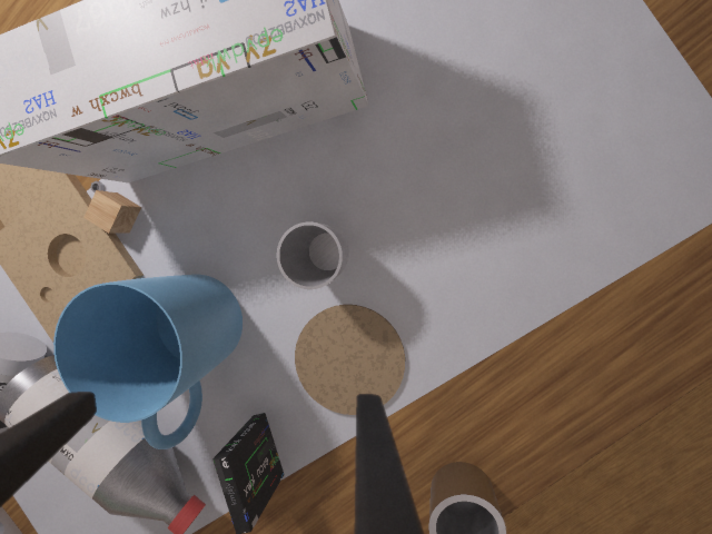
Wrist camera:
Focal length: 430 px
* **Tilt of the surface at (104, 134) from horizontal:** 90 degrees
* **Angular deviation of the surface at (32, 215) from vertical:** 90 degrees
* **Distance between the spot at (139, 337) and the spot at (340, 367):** 6.8 inches
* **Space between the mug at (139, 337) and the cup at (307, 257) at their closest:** 2.5 inches
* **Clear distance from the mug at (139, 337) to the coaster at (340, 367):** 2.0 inches
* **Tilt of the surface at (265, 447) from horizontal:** 90 degrees
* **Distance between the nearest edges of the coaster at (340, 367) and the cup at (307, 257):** 1.1 inches
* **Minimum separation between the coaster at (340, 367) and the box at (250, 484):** 1.7 inches
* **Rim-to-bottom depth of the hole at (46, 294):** 0.2 inches
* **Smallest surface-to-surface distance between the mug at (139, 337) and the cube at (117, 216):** 2.2 inches
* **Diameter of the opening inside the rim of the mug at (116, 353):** 3.6 inches
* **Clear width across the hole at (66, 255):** 1.5 inches
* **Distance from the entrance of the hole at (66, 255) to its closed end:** 0.4 inches
